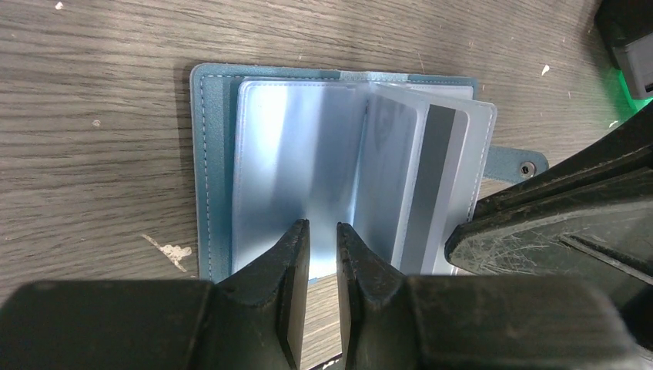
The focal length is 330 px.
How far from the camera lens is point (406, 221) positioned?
137 millimetres

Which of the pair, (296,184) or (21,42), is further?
(296,184)

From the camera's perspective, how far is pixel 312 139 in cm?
13.8

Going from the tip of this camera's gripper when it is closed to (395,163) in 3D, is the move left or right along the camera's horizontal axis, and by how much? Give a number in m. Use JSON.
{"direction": "right", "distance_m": 0.030}

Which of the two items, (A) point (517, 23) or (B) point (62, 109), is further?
(A) point (517, 23)

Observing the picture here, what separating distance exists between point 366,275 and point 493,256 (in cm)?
5.7

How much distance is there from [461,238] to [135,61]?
0.12 meters

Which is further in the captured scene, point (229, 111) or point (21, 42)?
point (229, 111)

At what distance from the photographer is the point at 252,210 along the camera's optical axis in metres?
0.14

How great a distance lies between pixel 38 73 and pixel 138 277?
0.07 m

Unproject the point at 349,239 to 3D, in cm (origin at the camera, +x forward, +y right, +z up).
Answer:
(11.4, 0.8, -1.8)

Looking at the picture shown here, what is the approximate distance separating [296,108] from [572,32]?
10.02 inches

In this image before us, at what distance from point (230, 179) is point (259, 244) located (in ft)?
0.11

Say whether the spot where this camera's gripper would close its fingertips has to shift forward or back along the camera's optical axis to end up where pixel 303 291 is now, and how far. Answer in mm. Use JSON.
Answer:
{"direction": "back", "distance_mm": 40}

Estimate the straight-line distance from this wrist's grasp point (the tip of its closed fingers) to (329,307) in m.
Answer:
0.07

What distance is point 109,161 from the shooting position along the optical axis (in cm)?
10.2

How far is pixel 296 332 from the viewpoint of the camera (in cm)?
9.2

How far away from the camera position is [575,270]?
11.3 cm

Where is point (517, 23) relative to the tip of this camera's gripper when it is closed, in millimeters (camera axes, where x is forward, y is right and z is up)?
(57, 122, 120)

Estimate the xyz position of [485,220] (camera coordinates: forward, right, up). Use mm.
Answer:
(115, 55, -11)

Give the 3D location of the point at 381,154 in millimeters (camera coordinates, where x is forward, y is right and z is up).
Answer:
(142, 24, 14)

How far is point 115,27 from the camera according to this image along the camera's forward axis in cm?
9.1

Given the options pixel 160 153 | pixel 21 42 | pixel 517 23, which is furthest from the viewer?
pixel 517 23

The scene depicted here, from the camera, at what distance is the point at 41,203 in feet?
0.31

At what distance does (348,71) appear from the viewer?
142mm

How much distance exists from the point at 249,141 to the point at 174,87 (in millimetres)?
31

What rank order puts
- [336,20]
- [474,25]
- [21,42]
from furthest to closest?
[474,25] > [336,20] > [21,42]
